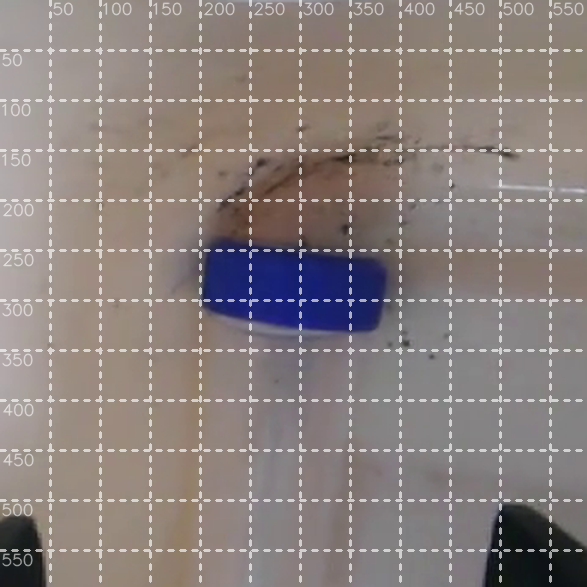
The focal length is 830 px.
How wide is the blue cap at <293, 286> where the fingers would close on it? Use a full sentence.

The real width of the blue cap at <293, 286> is roughly 1.3cm.

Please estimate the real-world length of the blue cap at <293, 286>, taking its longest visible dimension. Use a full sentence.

At its longest, the blue cap at <293, 286> measures roughly 3.3cm.

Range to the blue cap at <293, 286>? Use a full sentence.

By my estimate, the blue cap at <293, 286> is 14.4cm from the camera.

